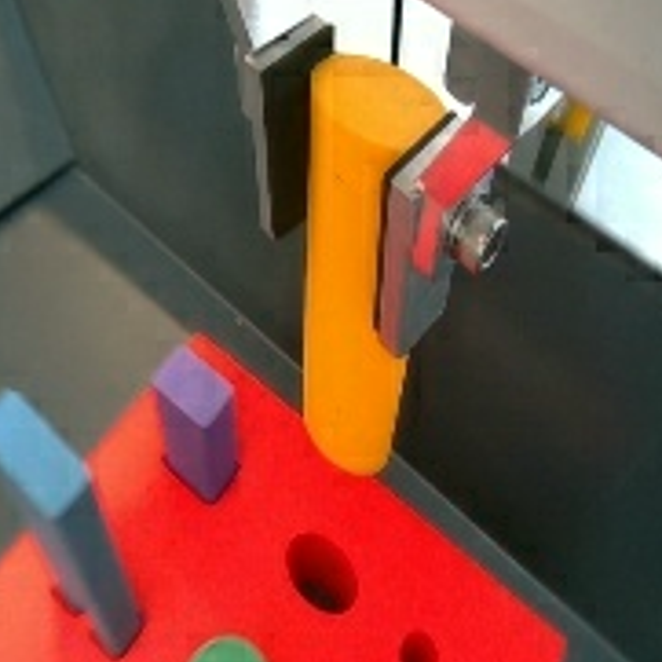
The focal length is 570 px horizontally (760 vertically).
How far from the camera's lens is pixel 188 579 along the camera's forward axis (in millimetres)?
261

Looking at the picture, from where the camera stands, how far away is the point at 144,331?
39.1 centimetres

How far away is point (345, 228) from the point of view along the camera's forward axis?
0.474 feet

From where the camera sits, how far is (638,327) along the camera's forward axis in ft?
0.856

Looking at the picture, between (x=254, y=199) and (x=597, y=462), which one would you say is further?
(x=254, y=199)

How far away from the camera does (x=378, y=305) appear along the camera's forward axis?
15.1 centimetres

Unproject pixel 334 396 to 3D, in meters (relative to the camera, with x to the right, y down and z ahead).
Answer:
(0.001, 0.016, 0.180)

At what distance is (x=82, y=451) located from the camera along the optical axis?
1.119ft

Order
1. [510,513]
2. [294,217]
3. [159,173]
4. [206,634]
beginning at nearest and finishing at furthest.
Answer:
1. [294,217]
2. [206,634]
3. [510,513]
4. [159,173]

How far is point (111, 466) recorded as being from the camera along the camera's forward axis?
0.284 metres

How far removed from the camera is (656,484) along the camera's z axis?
0.908 ft

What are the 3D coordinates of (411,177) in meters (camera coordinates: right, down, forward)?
(0.016, -0.023, 0.118)

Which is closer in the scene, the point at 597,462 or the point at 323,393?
the point at 323,393

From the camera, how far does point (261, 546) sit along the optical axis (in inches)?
10.74

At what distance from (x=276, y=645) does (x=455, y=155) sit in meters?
0.194

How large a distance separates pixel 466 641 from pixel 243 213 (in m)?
0.236

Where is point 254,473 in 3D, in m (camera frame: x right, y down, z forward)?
(-0.040, 0.055, 0.291)

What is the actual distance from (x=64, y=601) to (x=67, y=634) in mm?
13

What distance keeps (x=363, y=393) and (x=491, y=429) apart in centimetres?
16.8

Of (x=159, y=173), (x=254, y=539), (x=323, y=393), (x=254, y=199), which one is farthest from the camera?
(x=159, y=173)

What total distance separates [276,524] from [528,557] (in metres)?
0.154

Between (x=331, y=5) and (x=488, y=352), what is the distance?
16.19 inches

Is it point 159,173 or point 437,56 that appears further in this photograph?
point 437,56
